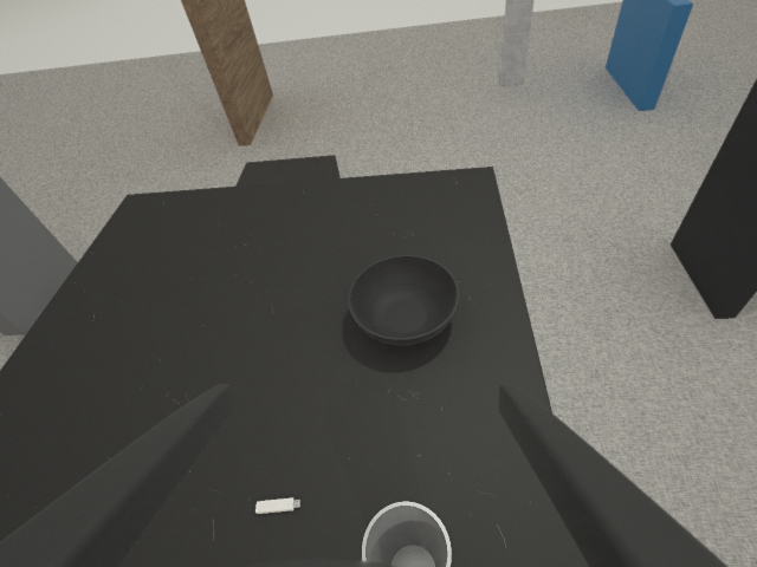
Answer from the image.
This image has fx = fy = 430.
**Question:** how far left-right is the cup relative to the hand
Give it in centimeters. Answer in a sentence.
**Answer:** The left/right gap between the gripper fingers and the cup measures 3.1 cm right.

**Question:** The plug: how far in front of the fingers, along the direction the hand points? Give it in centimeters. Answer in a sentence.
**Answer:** The axial distance from the jaws to the plug is 26.4 cm.

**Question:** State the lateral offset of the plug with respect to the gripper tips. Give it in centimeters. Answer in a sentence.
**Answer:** The side offset from the fingertips to the plug works out to 10.5 cm left.

